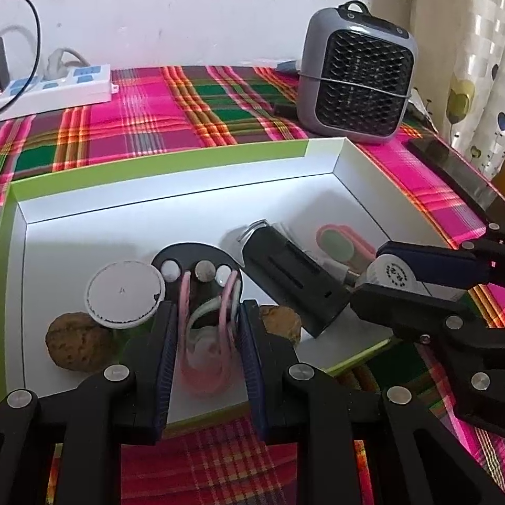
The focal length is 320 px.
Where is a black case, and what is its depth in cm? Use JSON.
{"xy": [290, 274], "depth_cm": 15.4}
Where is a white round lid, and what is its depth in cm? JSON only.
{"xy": [125, 293], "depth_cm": 12.5}
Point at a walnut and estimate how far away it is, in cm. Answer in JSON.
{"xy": [78, 340], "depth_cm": 11.7}
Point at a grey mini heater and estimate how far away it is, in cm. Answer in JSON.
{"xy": [356, 74], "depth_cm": 25.4}
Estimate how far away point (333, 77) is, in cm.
25.9
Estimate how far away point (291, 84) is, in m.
0.420
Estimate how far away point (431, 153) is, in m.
0.301
